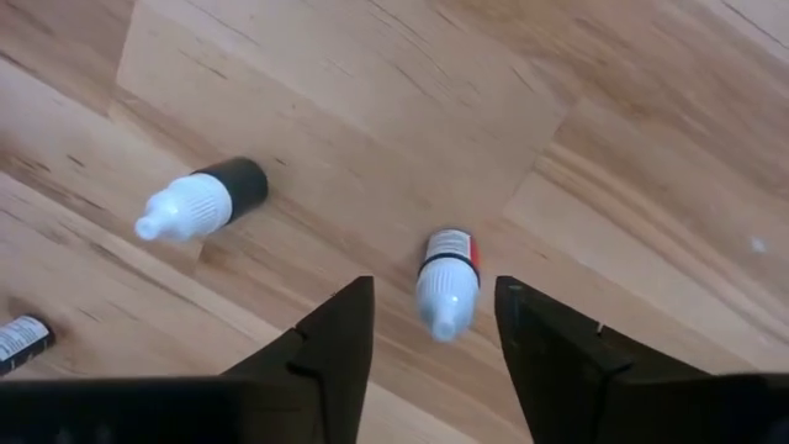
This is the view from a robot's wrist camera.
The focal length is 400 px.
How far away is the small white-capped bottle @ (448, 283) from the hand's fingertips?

0.4 cm.

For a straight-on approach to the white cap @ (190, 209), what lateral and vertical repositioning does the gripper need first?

Left: 6.6 cm and up: 2.2 cm.

